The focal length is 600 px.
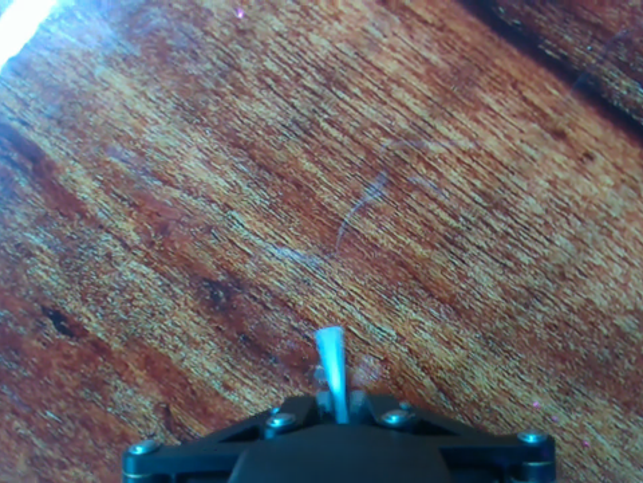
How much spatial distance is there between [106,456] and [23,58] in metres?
0.177

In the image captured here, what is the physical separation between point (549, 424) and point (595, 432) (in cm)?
1.9

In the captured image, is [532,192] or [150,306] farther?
[150,306]

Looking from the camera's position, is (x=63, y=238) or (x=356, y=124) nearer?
(x=356, y=124)

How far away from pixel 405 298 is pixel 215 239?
8.5cm

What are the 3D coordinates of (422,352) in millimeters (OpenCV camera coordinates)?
(43, 47, 258)

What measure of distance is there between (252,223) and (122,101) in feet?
0.243

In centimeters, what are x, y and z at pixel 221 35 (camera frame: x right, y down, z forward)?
(-4.1, -8.4, 25.0)

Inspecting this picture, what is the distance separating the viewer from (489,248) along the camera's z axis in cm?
24.9

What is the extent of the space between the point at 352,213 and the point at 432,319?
5.6 centimetres

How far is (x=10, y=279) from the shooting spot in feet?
0.901

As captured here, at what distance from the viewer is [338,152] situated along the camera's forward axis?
25.1cm

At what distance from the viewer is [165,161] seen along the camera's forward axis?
259 mm

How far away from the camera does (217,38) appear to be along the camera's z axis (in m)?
0.250

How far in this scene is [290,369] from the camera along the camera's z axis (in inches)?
10.45

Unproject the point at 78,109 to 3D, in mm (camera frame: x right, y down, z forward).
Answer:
(-102, -56, 261)

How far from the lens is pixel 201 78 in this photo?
0.253m

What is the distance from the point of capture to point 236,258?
262 mm

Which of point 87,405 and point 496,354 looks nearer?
point 496,354

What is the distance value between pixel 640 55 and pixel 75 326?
0.261m

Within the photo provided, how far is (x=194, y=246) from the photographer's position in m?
0.263
